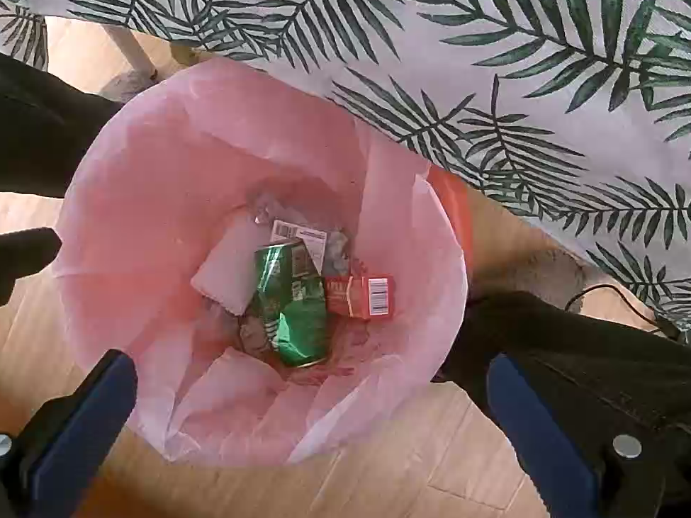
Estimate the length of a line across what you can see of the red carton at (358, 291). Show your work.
True span ≈ 4.1 cm
Edges: (358, 276), (358, 319)
Span in pixels = 319 - 276 = 43 px
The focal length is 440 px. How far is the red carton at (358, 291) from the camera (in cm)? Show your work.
Distance from the camera = focal length × true span / span in pixels = 440 × 4.1 / 43 = 42.0 cm
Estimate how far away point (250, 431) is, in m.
0.269
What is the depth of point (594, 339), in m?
0.266
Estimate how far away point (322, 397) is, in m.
0.302
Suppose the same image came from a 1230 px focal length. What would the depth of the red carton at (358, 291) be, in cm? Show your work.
Distance from the camera = focal length × true span / span in pixels = 1230 × 4.1 / 43 = 117.3 cm
